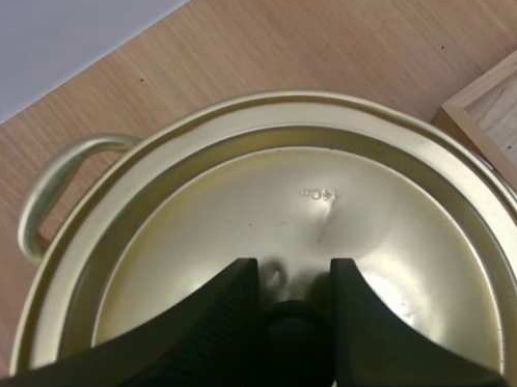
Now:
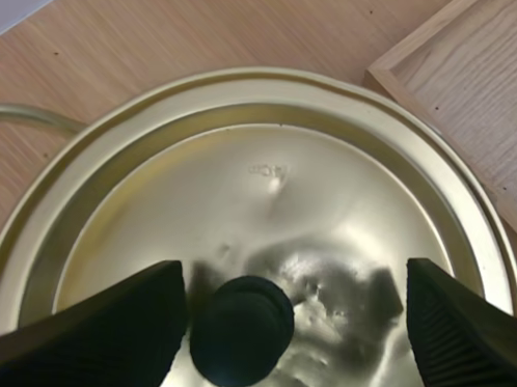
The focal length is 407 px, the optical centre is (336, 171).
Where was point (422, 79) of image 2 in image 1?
[494, 117]
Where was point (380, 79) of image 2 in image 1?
[454, 116]
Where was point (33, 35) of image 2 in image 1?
[123, 63]
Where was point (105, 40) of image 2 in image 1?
[186, 69]
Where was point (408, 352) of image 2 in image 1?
out of view
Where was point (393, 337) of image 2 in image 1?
out of view
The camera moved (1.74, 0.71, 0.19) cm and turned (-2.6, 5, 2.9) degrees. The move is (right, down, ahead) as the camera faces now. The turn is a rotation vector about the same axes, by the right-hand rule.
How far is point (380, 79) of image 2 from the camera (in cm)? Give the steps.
Same point in image 1: (454, 116)
Lens distortion: small
Corrected for the turn = (454, 116) rotated by (2.6, -5, -2.9) degrees = (414, 93)
Shift in x = 414 − 380 = 34 px
Pixels from centre = 414 − 336 = 78 px
Depth = (focal length × move right − pixels from centre × move ahead) / shift = (407 × 1.74 − 78 × 0.19) / 34 = (708.18 − 14.82) / 34 = 693.36 / 34 = 20.4 cm
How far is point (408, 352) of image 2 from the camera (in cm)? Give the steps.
Same point in image 1: out of view, so can't triangulate
Estimated depth ≈ 12.9 cm
